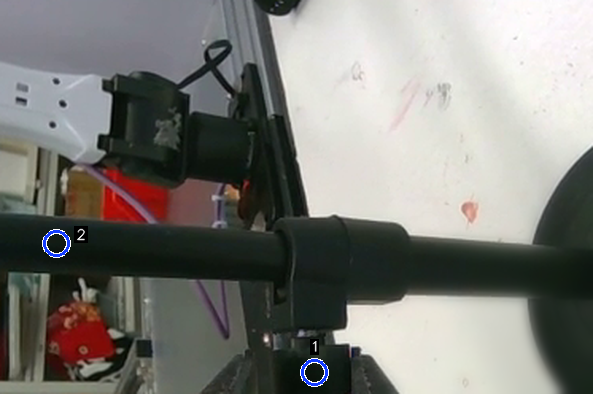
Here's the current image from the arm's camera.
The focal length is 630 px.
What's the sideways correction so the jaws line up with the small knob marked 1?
0.2 centimeters right

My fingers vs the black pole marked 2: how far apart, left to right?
4.9 centimeters left

